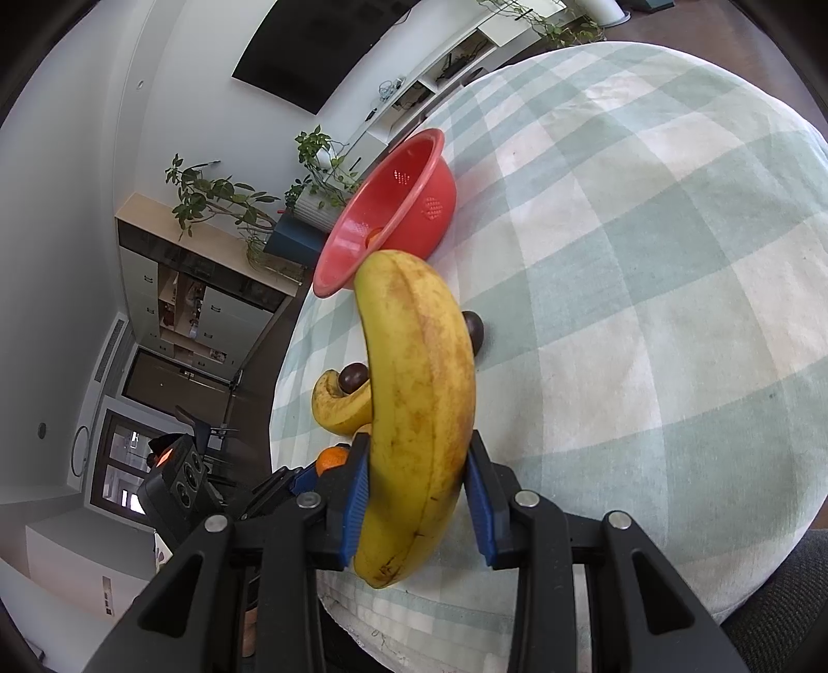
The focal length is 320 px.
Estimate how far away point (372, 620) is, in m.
0.15
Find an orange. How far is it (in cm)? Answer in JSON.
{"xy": [335, 456], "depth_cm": 21.5}
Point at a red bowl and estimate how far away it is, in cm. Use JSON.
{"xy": [403, 206], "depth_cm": 19.7}
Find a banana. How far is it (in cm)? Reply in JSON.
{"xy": [420, 361], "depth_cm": 8.8}
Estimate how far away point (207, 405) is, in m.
4.66
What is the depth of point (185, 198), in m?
1.96
